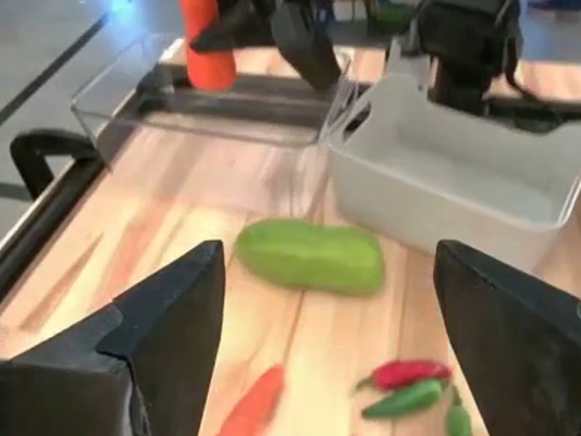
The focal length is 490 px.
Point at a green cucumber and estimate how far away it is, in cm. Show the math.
Position in the image: (311, 256)
Opposite edges: (235, 244), (384, 268)
Size in pixels = sqrt((384 - 235)**2 + (268 - 244)**2) = 151 px
Physical size ~ 12.1 cm
Distance from the camera = focal length * physical size / size in pixels = 490 * 12.1 / 151 = 39.3 cm
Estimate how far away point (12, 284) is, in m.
0.411
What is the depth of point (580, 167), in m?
0.382
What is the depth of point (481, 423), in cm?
31.1
